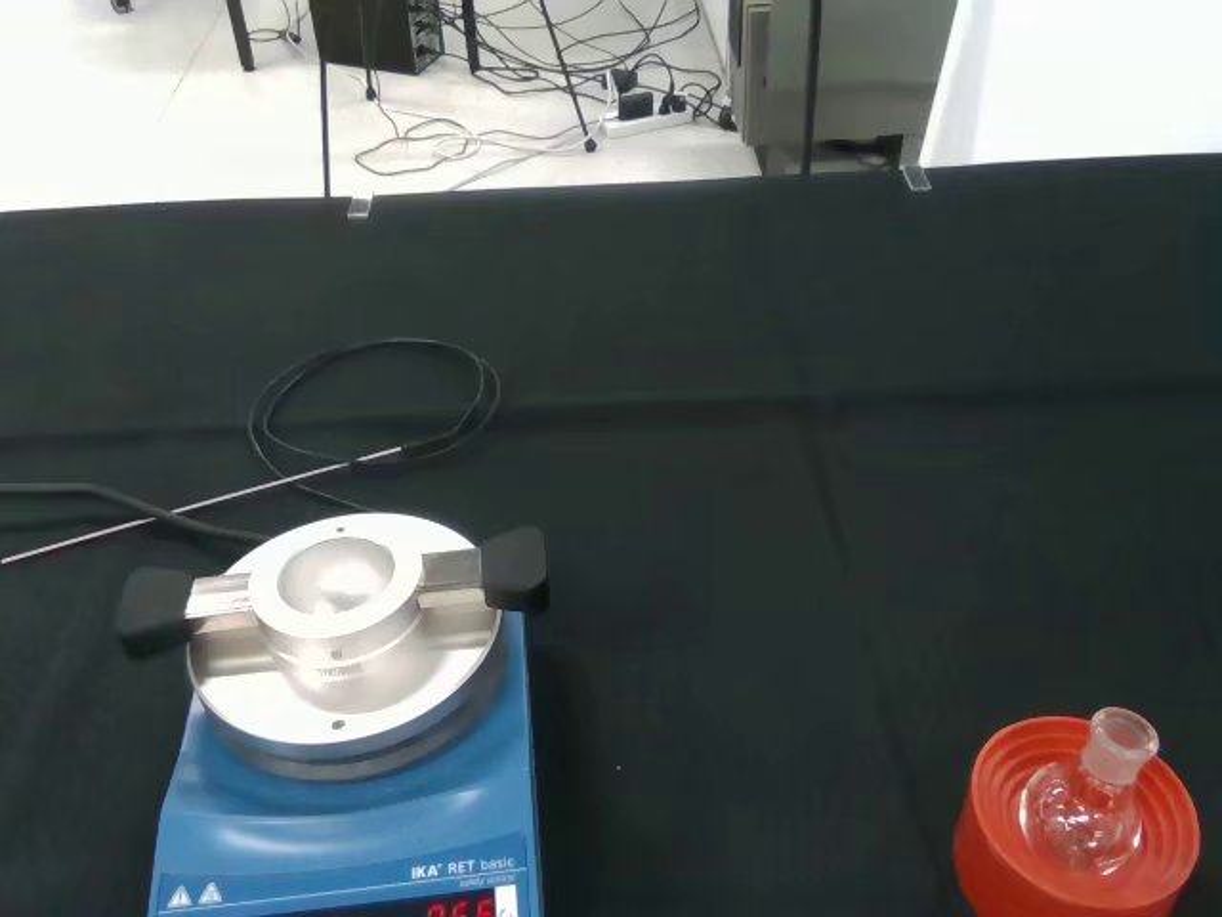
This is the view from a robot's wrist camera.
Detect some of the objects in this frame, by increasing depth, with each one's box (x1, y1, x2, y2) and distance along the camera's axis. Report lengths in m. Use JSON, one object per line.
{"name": "blue hot plate stirrer", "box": [120, 514, 548, 917], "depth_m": 0.496}
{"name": "red flask holder", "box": [955, 716, 1199, 917], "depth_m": 0.496}
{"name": "white power strip", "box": [603, 96, 695, 139], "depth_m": 2.904}
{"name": "black power adapter", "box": [619, 92, 653, 122], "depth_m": 2.940}

